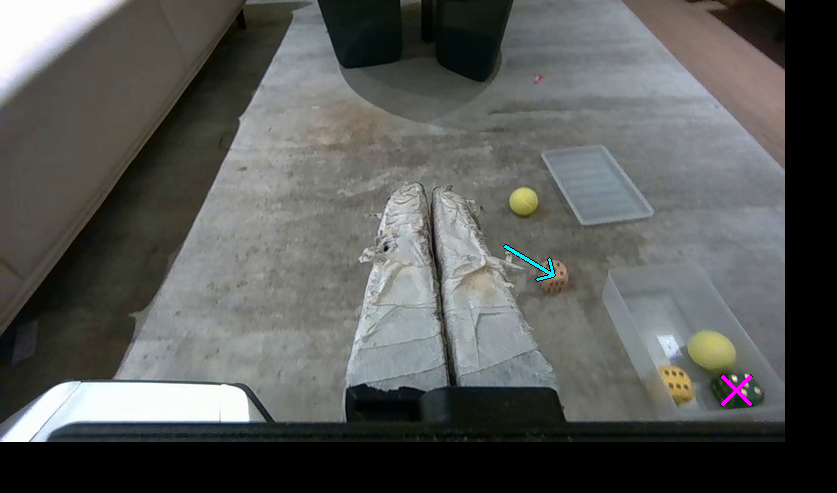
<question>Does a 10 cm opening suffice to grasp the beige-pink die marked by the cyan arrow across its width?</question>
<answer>Yes.</answer>
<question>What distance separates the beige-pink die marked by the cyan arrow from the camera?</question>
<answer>79.4 cm.</answer>
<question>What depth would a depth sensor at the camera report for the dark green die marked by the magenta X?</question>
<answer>63.1 cm.</answer>
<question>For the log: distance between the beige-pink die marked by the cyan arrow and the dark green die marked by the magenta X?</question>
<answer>32.6 cm.</answer>
